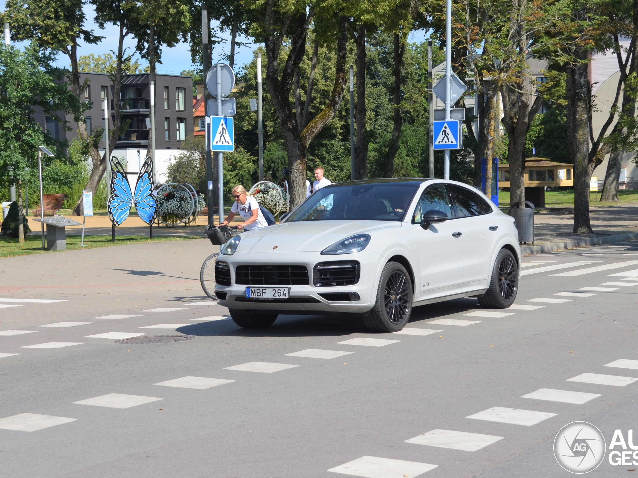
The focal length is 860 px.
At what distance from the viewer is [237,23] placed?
32.6 m

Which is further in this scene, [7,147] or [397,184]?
[7,147]

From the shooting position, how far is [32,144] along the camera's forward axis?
26.1 m

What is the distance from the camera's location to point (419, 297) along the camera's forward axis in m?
9.74

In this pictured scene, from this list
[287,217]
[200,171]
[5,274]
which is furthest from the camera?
[200,171]

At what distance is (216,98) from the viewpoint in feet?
49.0

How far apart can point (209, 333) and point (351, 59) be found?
175 ft

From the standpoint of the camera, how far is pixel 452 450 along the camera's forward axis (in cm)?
506

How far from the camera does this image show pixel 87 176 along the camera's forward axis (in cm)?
5943

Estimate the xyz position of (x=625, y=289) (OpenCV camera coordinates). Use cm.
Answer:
(471, 79, 1322)

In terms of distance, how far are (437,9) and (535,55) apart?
3.99 m

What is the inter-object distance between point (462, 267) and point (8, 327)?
19.6 ft

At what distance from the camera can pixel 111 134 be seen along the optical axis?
155ft

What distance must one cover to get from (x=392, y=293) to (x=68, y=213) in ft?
150

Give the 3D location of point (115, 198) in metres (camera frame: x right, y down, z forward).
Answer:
(-6.29, -1.27, 26.74)

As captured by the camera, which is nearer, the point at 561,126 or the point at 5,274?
the point at 5,274

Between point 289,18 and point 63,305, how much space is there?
13.9m

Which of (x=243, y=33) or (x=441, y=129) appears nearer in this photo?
(x=441, y=129)

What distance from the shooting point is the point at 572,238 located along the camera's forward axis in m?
23.7

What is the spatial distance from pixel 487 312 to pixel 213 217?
2260 cm

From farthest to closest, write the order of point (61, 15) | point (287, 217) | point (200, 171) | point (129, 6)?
point (200, 171)
point (61, 15)
point (129, 6)
point (287, 217)

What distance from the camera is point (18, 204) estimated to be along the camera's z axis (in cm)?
2785

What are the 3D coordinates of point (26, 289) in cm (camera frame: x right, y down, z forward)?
(-533, 93, 1575)
